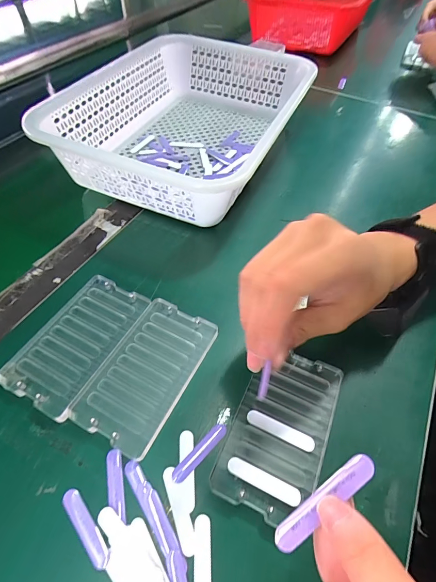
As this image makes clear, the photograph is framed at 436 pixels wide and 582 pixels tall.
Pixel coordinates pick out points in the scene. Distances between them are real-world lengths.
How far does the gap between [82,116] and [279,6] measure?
2.106 feet

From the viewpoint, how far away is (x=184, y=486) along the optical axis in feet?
0.708

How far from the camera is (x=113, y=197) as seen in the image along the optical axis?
0.388m

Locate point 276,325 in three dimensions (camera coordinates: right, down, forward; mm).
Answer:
(30, 17, 158)

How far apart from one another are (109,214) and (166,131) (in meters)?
0.207

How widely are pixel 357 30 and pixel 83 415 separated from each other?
4.116 ft

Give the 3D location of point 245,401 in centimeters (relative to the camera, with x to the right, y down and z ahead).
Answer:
(2.2, 8.6, 24.2)

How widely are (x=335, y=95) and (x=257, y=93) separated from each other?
0.205m

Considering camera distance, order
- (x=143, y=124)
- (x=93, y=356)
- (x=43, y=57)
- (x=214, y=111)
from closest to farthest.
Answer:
(x=93, y=356)
(x=143, y=124)
(x=214, y=111)
(x=43, y=57)

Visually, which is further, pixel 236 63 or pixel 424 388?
pixel 236 63

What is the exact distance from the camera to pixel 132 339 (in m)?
0.270

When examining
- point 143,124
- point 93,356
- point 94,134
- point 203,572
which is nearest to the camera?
point 203,572

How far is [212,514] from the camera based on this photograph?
208mm

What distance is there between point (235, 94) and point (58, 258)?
16.84 inches

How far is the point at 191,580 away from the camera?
0.188m

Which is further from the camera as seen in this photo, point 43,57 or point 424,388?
point 43,57

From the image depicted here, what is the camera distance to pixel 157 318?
0.932 ft

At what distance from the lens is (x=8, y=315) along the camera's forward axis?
0.292 metres

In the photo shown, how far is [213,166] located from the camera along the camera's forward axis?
1.457ft

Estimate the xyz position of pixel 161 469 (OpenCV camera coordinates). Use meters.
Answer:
(-0.040, 0.127, 0.220)

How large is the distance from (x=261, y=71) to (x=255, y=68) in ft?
0.042

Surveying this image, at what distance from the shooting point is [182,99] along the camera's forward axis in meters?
0.560
